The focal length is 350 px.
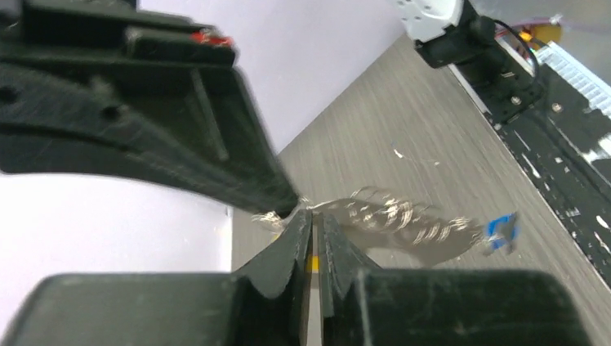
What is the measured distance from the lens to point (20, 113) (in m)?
0.129

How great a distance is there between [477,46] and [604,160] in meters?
0.203

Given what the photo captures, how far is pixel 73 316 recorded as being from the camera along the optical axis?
0.108 feet

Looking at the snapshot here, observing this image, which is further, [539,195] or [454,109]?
[454,109]

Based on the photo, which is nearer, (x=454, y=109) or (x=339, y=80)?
(x=454, y=109)

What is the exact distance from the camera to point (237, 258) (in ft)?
3.070

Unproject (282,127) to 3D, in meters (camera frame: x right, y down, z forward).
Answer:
(-0.061, -0.123, 0.957)

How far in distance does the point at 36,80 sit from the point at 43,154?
0.033m

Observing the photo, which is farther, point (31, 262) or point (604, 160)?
point (31, 262)

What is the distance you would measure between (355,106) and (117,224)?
2.032 ft

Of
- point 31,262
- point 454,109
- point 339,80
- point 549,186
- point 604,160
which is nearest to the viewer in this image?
point 604,160

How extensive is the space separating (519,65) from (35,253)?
0.915m

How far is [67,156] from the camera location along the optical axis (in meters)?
0.146

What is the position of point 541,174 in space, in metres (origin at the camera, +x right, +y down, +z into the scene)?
(0.294, 0.002, 0.423)

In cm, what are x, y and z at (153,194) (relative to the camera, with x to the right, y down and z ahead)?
(-40.5, 5.7, 95.5)

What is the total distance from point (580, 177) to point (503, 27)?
0.284 m

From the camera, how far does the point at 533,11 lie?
1.726ft

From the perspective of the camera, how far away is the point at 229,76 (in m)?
0.176

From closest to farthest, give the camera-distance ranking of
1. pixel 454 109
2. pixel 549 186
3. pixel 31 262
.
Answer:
pixel 549 186, pixel 454 109, pixel 31 262

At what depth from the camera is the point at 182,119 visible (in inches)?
6.18

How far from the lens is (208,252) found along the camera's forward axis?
3.179 ft

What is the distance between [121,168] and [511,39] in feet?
1.932

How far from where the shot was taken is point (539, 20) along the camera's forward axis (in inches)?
20.17
